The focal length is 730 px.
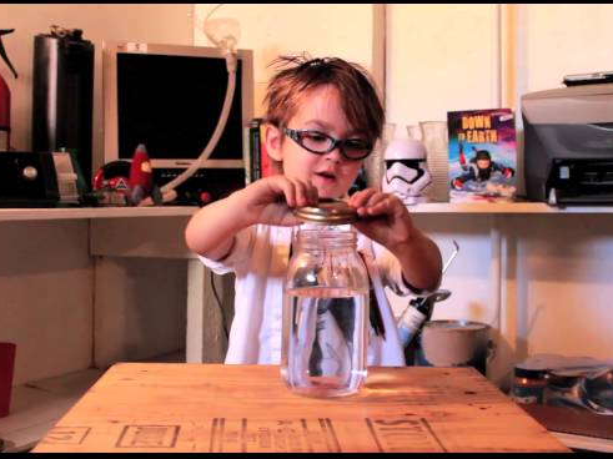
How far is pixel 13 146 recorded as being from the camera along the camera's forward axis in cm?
192

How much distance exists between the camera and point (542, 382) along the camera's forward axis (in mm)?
1637

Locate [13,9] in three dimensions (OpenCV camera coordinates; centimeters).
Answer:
(-78, -59, 193)

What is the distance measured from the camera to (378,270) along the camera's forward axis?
45.5 inches

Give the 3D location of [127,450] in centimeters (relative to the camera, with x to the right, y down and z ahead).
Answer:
(-11, 14, 47)

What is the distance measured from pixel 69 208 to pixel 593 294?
132cm

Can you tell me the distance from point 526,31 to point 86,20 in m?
1.28

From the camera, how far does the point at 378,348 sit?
43.2 inches

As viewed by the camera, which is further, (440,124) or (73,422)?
(440,124)

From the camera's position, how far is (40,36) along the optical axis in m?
1.89

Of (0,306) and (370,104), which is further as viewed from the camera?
(0,306)

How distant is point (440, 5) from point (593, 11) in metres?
0.44

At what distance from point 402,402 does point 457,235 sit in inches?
60.4

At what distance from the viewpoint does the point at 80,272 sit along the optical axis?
7.16 feet

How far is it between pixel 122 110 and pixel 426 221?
3.06 feet

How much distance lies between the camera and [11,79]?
1.93 meters

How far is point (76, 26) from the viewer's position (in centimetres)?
214

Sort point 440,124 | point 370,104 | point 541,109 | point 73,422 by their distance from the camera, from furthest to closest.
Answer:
1. point 440,124
2. point 541,109
3. point 370,104
4. point 73,422

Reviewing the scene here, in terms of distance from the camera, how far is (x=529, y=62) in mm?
1964

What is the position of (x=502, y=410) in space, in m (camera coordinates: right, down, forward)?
(0.16, 0.15, 0.59)

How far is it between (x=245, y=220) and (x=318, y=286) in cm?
24

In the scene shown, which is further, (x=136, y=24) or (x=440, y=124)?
(x=136, y=24)

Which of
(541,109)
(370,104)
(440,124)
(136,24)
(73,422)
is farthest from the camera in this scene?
(136,24)
